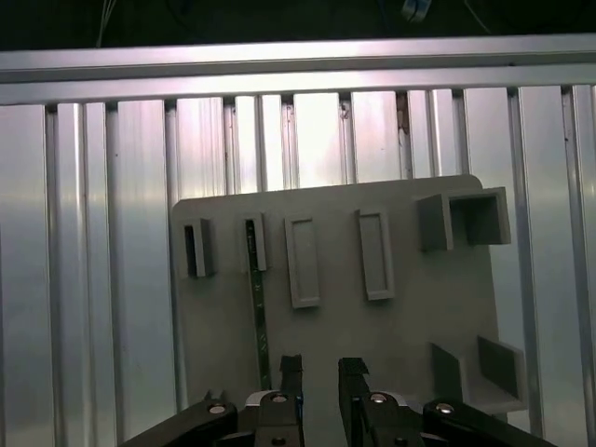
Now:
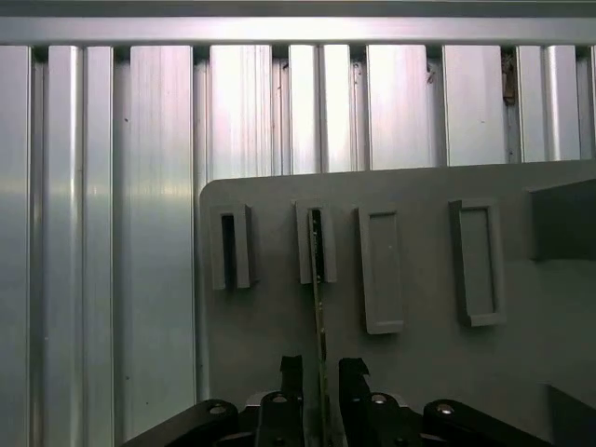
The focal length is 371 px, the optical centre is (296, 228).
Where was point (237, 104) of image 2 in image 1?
[198, 142]
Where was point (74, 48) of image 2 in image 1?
[76, 105]
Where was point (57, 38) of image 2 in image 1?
[63, 98]
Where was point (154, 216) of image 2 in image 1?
[139, 226]
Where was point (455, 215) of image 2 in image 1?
[357, 220]
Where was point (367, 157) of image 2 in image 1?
[295, 178]
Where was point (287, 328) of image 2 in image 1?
[237, 305]
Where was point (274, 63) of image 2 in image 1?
[226, 109]
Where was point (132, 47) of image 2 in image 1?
[119, 102]
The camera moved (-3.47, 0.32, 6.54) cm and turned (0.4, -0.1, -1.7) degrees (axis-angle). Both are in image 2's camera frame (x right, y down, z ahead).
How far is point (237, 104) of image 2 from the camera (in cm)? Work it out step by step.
In image 1: (198, 142)
Lens distortion: small
Corrected for the turn = (198, 142) rotated by (-0.4, 0.1, 1.7) degrees = (201, 142)
Shift in y = 142 - 104 = 38 px
Pixels from centre = 142 - 228 = -86 px
Depth = (focal length * move down - pixels from centre * move ahead) / shift = (371 * 0.32 - (-86) * 6.54) / 38 = (118.72 - (-562.44)) / 38 = 681.16 / 38 = 17.9 cm
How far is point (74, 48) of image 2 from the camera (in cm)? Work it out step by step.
In image 1: (76, 105)
Lens distortion: small
Corrected for the turn = (76, 105) rotated by (-0.4, 0.1, 1.7) degrees = (81, 102)
Shift in y = 102 - 48 = 54 px
Pixels from centre = 102 - 228 = -126 px
Depth = (focal length * move down - pixels from centre * move ahead) / shift = (371 * 0.32 - (-126) * 6.54) / 54 = (118.72 - (-824.04)) / 54 = 942.76 / 54 = 17.5 cm
